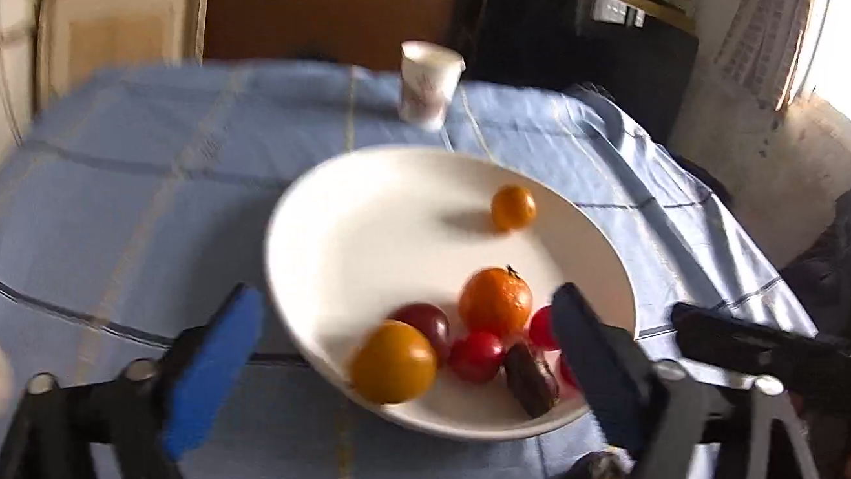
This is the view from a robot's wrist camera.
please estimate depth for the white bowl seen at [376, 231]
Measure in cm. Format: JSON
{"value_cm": 30.1}
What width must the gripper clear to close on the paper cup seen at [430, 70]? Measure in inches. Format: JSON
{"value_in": 2.5}
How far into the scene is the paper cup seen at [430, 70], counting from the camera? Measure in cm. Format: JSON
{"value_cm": 42.4}
